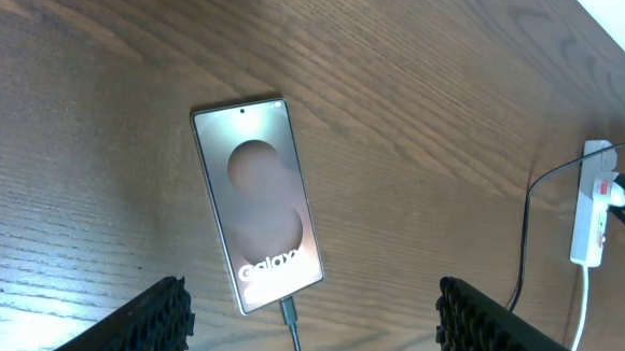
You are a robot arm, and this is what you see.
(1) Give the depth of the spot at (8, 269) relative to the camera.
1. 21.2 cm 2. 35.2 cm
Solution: 1
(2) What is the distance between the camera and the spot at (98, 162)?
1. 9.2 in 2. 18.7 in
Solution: 1
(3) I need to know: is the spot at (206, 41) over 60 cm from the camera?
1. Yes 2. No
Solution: 2
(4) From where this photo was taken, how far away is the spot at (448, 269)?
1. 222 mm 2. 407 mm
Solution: 2
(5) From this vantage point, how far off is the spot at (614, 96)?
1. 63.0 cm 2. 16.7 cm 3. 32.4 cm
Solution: 1
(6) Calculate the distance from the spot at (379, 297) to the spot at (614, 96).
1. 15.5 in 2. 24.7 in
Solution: 2
